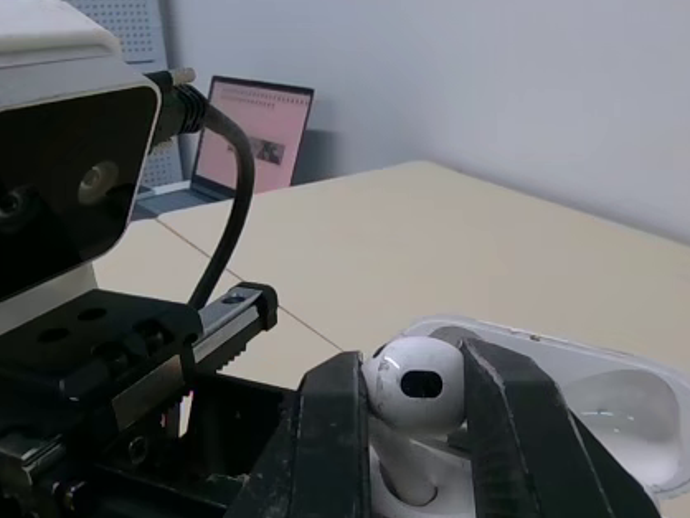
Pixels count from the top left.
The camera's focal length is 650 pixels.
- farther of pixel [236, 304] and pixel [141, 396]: pixel [236, 304]
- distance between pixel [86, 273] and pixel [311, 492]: 4 inches
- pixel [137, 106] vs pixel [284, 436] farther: pixel [137, 106]
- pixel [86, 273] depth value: 6 inches
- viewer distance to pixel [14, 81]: 4 inches
